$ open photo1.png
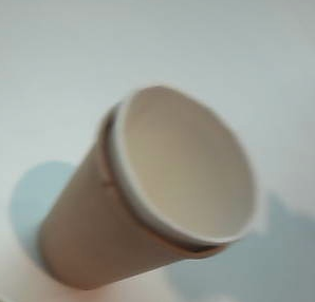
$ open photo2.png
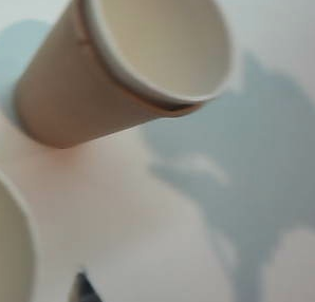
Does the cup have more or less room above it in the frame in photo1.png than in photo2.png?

More.

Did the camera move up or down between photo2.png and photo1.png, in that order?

Up.

